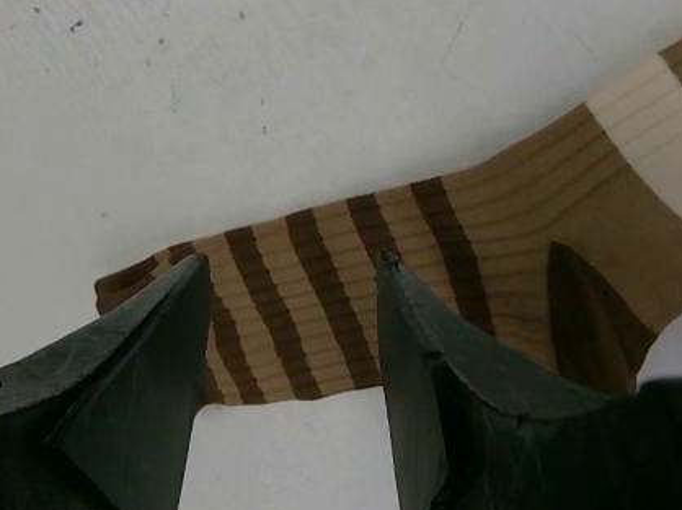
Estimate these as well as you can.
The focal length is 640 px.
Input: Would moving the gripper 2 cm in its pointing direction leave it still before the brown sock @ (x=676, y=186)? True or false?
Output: true
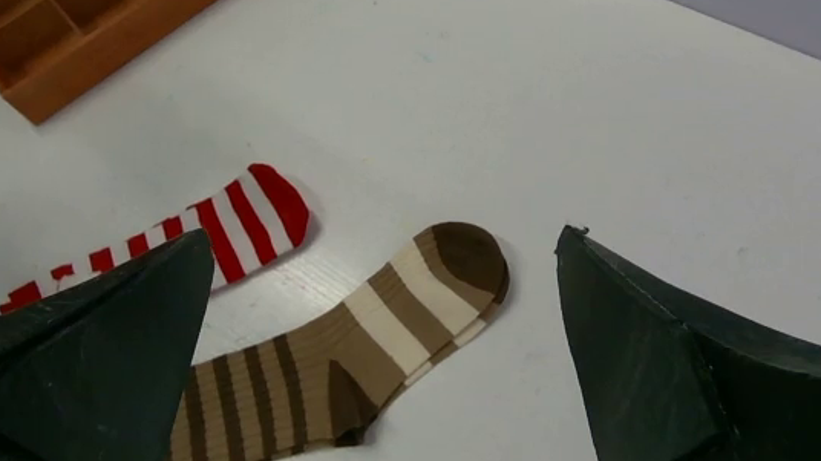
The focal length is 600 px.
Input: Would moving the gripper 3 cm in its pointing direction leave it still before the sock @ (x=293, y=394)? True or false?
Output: true
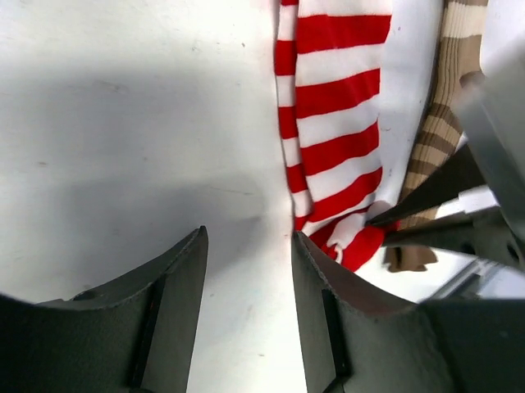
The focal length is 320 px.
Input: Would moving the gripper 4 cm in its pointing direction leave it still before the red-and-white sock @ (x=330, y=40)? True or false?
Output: true
